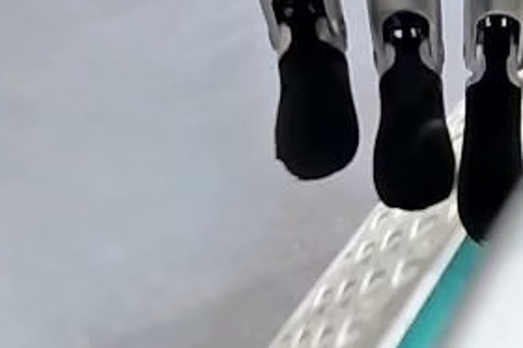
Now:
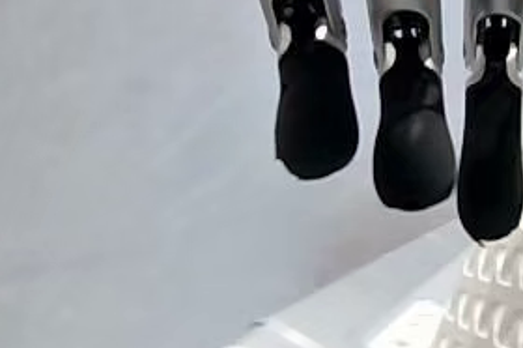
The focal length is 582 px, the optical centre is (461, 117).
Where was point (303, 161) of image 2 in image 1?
on the gripper
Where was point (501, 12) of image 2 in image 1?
on the gripper
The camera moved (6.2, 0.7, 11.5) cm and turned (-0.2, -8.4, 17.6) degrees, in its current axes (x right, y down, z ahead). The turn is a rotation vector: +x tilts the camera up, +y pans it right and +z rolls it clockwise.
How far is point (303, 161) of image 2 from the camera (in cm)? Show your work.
Match in image 1: it moves with the camera, so can't triangulate
Depth by eye ≈ 11.9 cm
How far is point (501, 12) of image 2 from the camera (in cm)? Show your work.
Match in image 1: it moves with the camera, so can't triangulate
Depth by eye ≈ 13.3 cm
